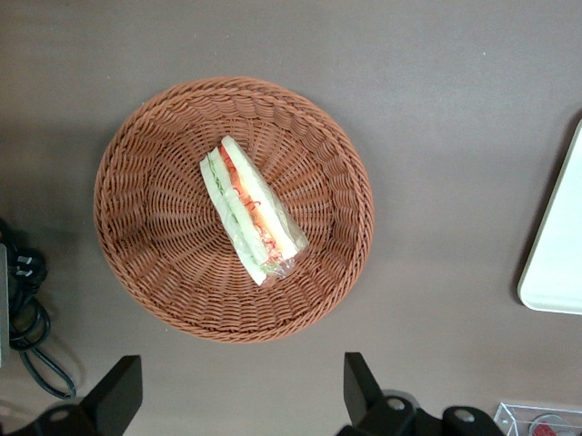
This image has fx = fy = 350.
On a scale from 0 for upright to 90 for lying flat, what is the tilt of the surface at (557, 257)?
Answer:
88 degrees.
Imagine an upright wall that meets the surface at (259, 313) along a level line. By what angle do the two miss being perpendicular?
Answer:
62 degrees.
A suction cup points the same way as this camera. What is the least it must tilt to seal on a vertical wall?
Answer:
72 degrees.
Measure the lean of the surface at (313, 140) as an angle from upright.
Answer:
28 degrees.
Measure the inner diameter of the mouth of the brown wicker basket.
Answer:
271 millimeters.
